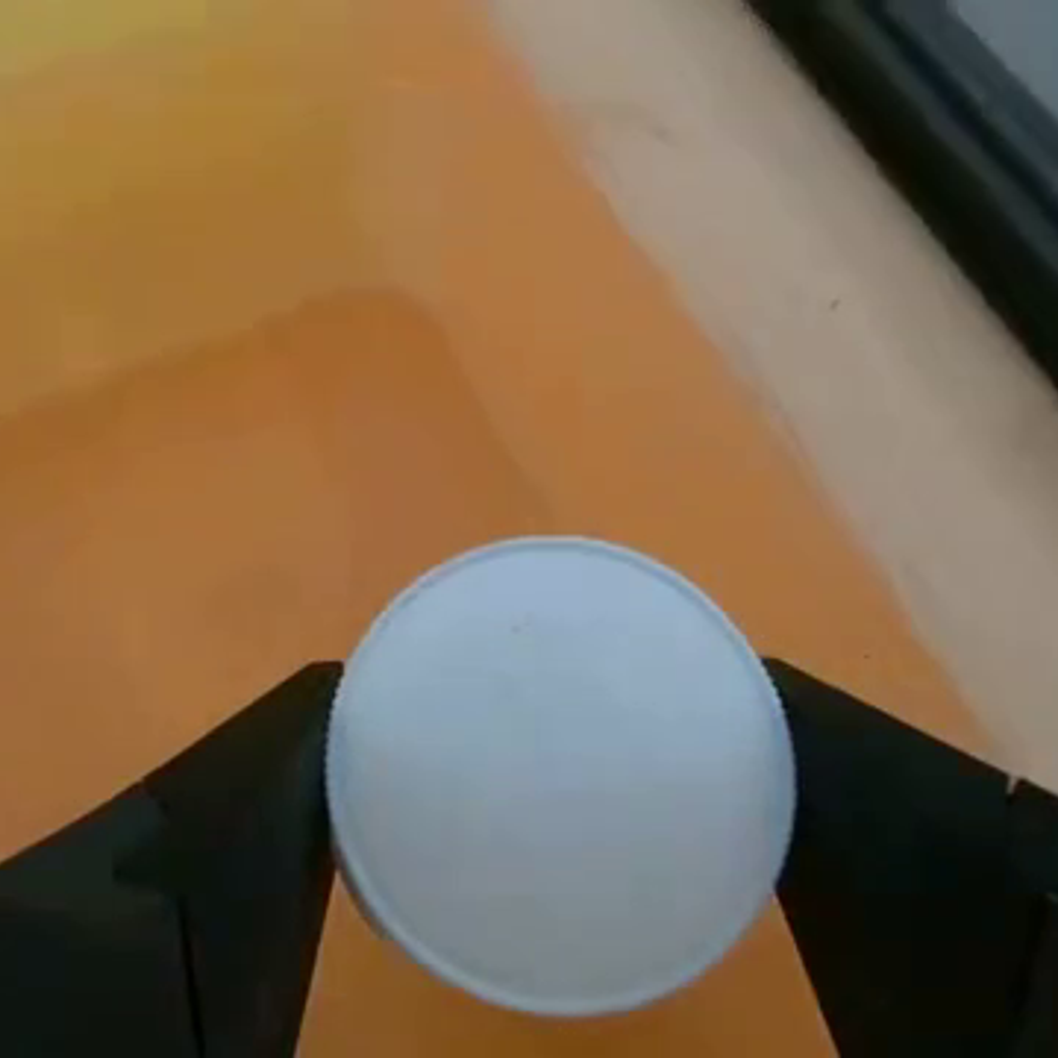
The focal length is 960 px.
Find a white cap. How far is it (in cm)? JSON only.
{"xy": [562, 750], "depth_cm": 9.1}
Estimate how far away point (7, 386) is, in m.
0.202
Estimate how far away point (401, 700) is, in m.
0.093
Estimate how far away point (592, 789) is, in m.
0.090
